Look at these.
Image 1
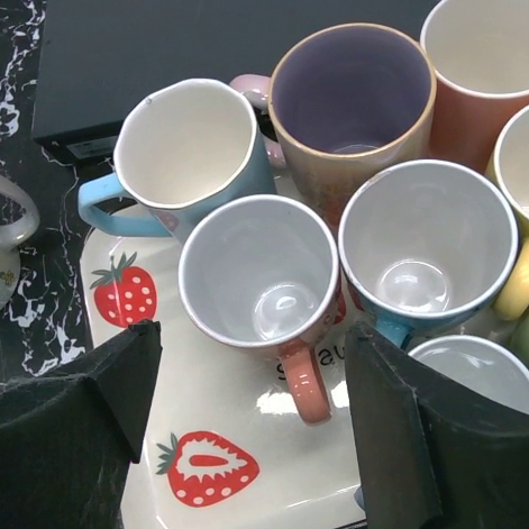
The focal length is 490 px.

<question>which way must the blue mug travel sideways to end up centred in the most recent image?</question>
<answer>left</answer>
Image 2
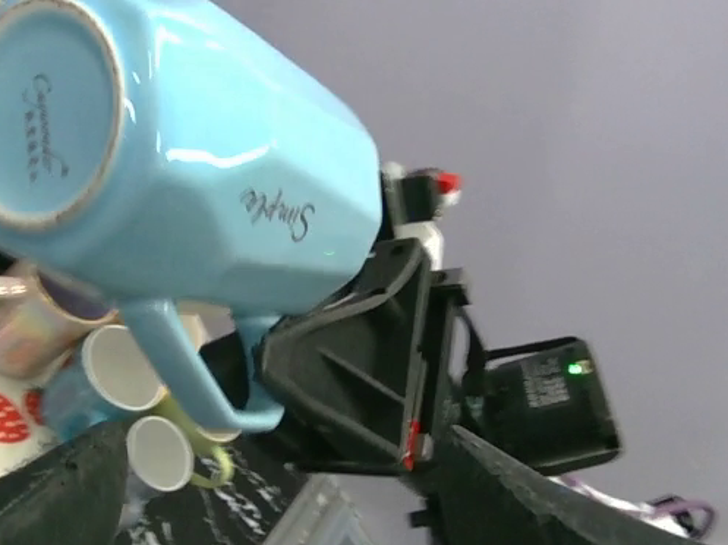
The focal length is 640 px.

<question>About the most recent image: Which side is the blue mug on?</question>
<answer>left</answer>
